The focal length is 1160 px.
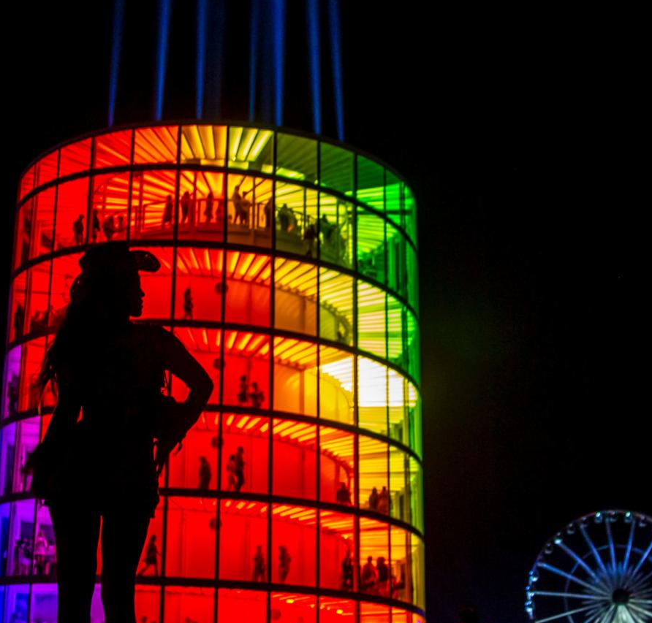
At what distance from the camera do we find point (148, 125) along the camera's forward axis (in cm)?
4032

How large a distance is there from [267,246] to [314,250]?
1992 mm

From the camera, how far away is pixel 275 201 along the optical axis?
133 feet

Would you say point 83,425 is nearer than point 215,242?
Yes

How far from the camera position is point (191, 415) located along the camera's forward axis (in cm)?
521

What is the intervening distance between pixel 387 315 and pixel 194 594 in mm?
12843

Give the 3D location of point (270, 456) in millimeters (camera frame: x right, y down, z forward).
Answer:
(-1773, 4593, 36961)

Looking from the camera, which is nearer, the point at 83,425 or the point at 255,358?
the point at 83,425

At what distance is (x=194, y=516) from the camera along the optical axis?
36.9 m

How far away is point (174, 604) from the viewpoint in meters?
35.5

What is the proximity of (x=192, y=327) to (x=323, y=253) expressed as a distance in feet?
19.4

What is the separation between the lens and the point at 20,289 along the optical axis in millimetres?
41409

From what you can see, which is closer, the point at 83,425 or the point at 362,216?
the point at 83,425

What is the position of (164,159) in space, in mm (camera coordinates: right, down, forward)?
(-5792, -5443, 41811)

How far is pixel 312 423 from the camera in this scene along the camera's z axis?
126 feet

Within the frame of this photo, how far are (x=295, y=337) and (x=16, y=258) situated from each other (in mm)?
11487

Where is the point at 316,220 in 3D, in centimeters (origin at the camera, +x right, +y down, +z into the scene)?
(-35, -326, 4147)

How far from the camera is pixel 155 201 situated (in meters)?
40.9

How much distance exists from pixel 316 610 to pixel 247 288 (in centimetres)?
1106

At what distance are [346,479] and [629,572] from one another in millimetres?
13337

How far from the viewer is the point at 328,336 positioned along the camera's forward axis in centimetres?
4157
